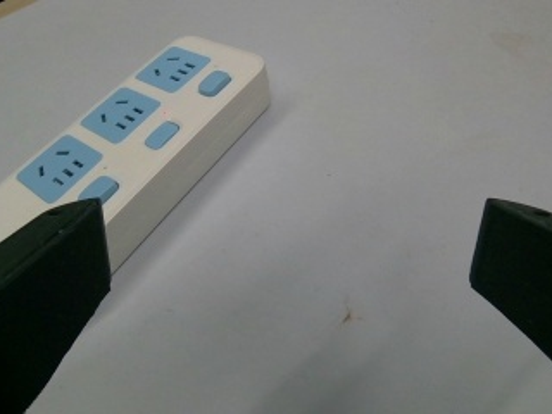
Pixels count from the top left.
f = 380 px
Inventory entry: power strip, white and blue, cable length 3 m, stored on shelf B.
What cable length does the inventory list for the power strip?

3 m

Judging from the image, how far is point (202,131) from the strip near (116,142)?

About 4.4 centimeters apart.

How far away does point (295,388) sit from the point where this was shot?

It's about 14.2 centimeters away.

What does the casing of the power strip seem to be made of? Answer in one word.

Plastic

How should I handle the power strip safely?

Hold it by its outer casing with dry hands and keep fingers and metal away from the slots.

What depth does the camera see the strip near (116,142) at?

Roughly 18.5 centimeters from the viewpoint.

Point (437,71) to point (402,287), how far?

Best guess: 14.1 centimeters.

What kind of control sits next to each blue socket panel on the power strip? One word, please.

Switch

